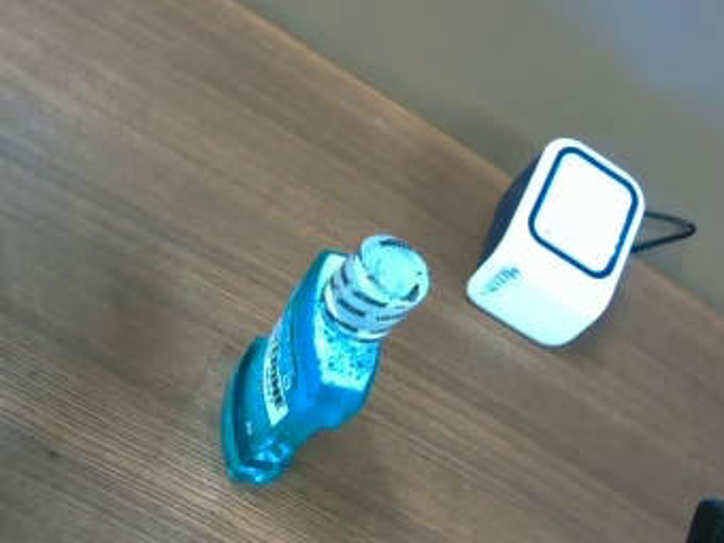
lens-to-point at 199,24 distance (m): 0.539
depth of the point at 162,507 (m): 0.346
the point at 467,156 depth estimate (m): 0.594
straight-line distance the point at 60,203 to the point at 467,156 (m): 0.332
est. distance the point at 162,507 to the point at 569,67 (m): 0.424
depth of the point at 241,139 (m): 0.498
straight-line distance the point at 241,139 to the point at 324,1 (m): 0.147
